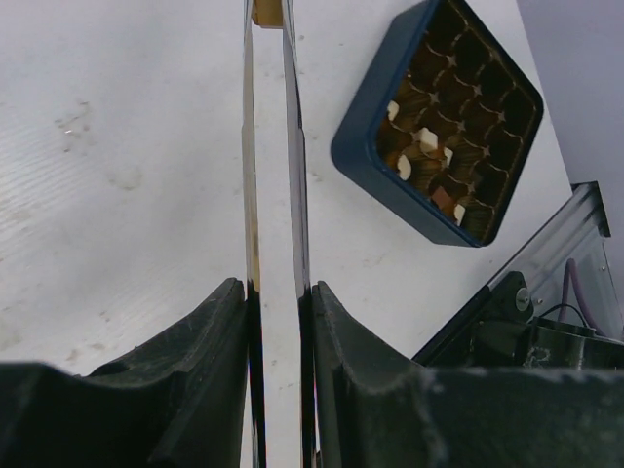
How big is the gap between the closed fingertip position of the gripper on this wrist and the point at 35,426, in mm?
116

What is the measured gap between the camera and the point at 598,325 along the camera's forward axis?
2.180 feet

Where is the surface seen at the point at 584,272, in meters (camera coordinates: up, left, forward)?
(-0.057, -0.401, 0.635)

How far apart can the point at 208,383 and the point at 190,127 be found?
0.280 metres

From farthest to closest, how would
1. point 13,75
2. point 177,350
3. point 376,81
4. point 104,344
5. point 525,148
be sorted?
point 525,148, point 376,81, point 104,344, point 13,75, point 177,350

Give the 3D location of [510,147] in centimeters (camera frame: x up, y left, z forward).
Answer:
(9.1, -21.0, 45.7)

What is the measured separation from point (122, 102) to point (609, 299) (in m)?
0.742

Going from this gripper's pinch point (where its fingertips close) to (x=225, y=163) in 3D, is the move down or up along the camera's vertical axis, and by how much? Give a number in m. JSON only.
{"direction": "up", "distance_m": 0.076}

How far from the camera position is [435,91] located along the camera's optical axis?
16.24 inches

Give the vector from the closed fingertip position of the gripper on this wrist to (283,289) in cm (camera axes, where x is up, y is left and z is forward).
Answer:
(-3.0, 1.4, 22.4)

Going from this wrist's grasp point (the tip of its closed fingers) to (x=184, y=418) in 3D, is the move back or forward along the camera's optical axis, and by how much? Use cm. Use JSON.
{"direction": "back", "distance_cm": 8.5}

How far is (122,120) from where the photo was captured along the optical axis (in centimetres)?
29.8

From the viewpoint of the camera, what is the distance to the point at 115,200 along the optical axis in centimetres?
29.8

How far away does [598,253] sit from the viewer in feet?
2.145

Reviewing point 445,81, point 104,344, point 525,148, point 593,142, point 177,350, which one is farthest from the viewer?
point 593,142

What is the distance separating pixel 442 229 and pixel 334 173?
0.392ft

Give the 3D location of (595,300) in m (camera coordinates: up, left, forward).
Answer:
(-0.102, -0.430, 0.656)

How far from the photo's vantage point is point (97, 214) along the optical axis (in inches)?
11.50

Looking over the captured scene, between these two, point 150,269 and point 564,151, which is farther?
point 564,151

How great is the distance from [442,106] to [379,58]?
81 mm

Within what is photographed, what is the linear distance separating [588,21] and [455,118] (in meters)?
0.263

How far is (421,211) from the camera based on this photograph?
1.306 ft

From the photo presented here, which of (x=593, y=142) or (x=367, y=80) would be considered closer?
(x=367, y=80)

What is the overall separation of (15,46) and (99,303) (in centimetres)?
17.9

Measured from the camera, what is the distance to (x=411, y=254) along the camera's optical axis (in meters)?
0.453

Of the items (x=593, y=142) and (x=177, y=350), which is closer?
(x=177, y=350)

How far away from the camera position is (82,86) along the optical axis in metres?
0.284
